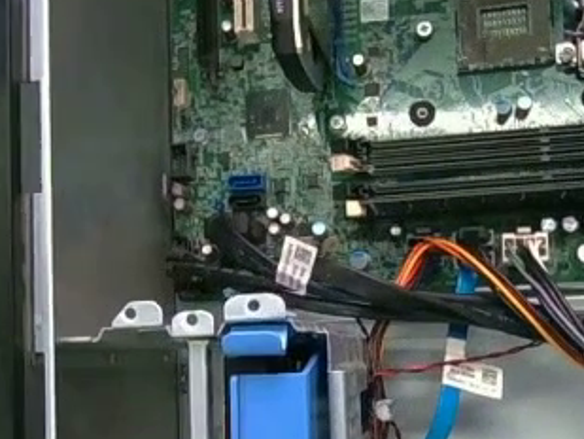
1. For the log: distance between point (316,436) and point (36,84)?
A) 126 mm
B) 273 mm
A)
2. distance camera point (426,133)
A) 94 mm
B) 224 mm
C) 347 mm
D) 145 mm
C)
3. Point (316,436) vs point (93,97), which is nearer the lens?
A) point (93,97)
B) point (316,436)
B)
4. Along the viewing direction, how far away is point (560,144)?
A) 199 mm
B) 325 mm
B)
5. distance from camera to point (320,262)?
A) 275 mm
B) 586 mm
A)
6. Looking at this photo, is point (36,84) farther from the camera than point (358,248)?
A) Yes
B) No
B)
7. what's the real distance point (93,97) to point (560,144)
A) 88 mm
B) 193 mm
B)
